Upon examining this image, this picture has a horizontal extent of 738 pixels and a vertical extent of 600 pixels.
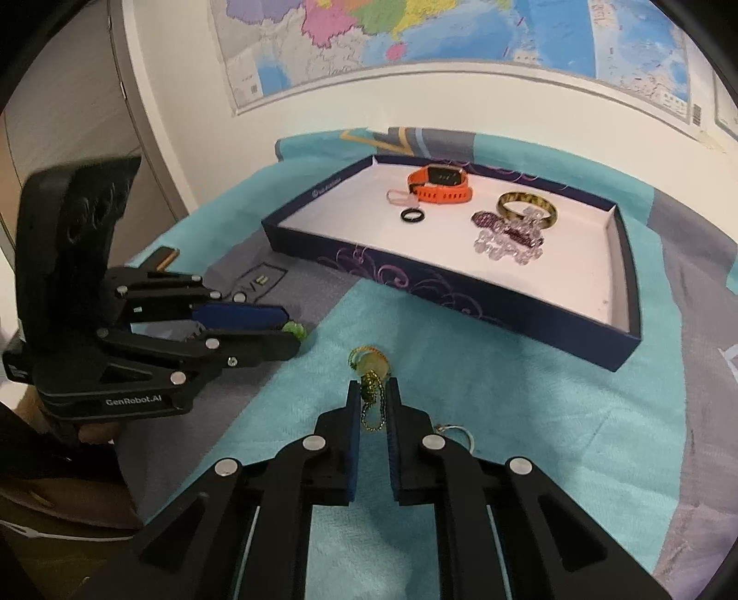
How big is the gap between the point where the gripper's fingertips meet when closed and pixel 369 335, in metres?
0.049

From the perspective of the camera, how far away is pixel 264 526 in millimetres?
46

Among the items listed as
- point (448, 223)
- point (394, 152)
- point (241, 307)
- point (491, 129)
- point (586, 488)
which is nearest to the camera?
point (586, 488)

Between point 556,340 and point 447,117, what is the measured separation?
0.352 meters

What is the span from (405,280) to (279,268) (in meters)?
0.117

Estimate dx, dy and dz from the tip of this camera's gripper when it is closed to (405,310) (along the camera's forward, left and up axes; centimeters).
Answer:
(4.9, -2.1, 4.2)

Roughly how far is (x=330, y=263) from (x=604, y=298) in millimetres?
210

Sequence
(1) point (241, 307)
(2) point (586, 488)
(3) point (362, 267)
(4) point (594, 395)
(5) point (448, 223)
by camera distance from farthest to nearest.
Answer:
(5) point (448, 223) > (3) point (362, 267) > (1) point (241, 307) > (4) point (594, 395) > (2) point (586, 488)

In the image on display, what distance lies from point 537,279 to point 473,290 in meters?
0.068

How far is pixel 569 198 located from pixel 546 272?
0.388ft

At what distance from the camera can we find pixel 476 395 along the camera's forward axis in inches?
5.22

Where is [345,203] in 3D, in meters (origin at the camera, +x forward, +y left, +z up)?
(0.287, 0.027, 0.125)

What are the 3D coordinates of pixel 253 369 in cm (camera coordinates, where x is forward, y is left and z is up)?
(16.7, 7.4, -3.1)

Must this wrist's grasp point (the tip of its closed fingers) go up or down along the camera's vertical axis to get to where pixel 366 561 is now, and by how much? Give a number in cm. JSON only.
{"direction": "down", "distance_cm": 6.7}

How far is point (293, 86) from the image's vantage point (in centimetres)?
40.6

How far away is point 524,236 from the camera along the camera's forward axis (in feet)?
0.642

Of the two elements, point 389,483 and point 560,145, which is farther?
point 560,145

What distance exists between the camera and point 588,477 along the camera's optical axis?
0.088 meters

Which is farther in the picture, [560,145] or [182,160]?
[182,160]

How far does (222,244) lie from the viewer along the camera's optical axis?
0.293 m

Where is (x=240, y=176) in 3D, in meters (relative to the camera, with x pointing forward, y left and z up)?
(0.749, 0.416, 0.455)

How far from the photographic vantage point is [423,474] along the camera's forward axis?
0.229 ft

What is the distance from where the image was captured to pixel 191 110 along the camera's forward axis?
636 millimetres

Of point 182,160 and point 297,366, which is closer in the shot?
point 297,366

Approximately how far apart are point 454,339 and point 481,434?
2.29 inches

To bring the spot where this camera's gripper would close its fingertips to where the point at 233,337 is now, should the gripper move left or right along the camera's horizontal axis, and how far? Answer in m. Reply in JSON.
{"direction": "left", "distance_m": 0.070}

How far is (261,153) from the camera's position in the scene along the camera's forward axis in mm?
610
